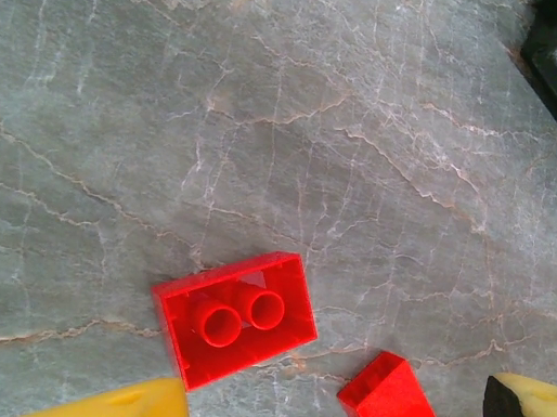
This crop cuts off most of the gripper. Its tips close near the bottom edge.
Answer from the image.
**Robot, how far up or down in your own frame do you need to shift to line up with the red lego at (384, 401)? Roughly is fine.**
68 millimeters down

**What side-to-side motion aligns the claw with the red lego at (384, 401)? Roughly is fine.**
22 millimeters right

**How deep is the red lego at (384, 401) relative to the fingertips, in the gripper's pointing direction? Roughly is fine.**
64 millimeters

